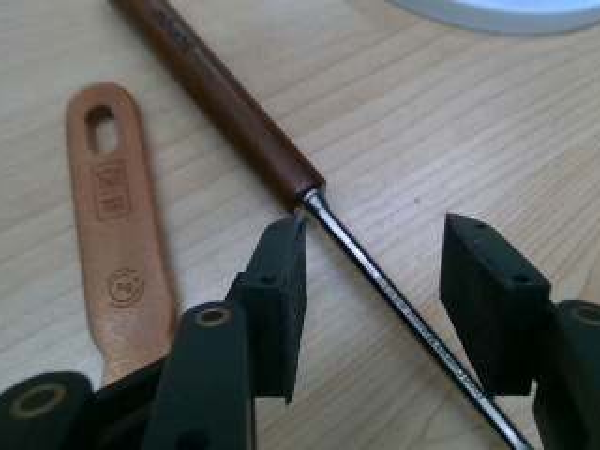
1. For the thin metal shaft near (389, 295) and the point at (516, 152), whose distance to the camera is larger?
It would be the point at (516, 152).
2. For the pale wooden spatula handle near (117, 216) and the point at (374, 51), whose distance to the camera is larger?
It would be the point at (374, 51).
3. Work out how far the point at (362, 293) is from the camera's viewpoint.
It's roughly 5.4in from the lens.
4. How far into the scene is the point at (559, 179), counting from the camera?
I'd say 6.1in.
5. Quick one: depth of the point at (47, 222)?
The point at (47, 222) sits about 5.7in away.
